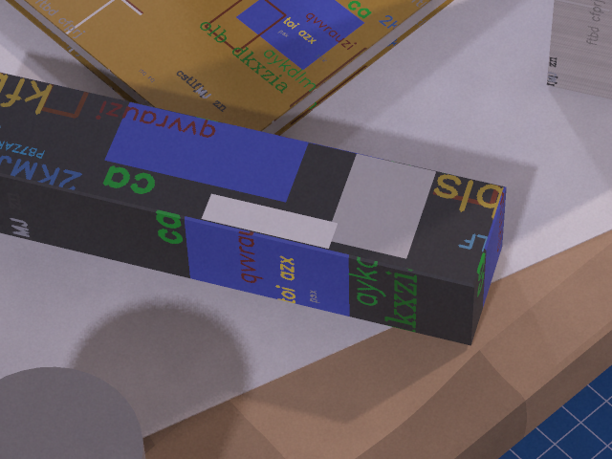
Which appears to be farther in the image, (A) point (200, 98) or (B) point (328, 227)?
(A) point (200, 98)

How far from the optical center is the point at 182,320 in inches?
34.61

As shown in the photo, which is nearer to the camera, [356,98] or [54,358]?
[54,358]

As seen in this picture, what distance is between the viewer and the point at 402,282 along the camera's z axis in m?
0.85

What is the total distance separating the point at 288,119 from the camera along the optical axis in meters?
0.93

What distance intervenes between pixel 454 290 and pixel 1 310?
160 millimetres

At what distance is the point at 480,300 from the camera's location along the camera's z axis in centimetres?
86.6

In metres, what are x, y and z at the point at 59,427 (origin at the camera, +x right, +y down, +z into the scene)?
(-0.073, 0.059, 0.756)

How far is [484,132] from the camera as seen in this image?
924 mm

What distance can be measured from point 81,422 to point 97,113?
162mm

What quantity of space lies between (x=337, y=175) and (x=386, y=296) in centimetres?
4.5

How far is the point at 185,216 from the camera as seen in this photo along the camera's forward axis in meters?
0.86

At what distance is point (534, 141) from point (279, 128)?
0.303 feet

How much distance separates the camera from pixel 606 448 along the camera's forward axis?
187.1 cm

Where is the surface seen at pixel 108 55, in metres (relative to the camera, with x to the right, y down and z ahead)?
(-0.073, -0.064, 0.934)

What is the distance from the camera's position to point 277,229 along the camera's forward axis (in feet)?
2.81

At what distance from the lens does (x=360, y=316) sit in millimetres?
875

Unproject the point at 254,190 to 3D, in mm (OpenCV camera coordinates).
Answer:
(-17, -13, 865)

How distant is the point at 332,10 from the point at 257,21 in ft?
0.09
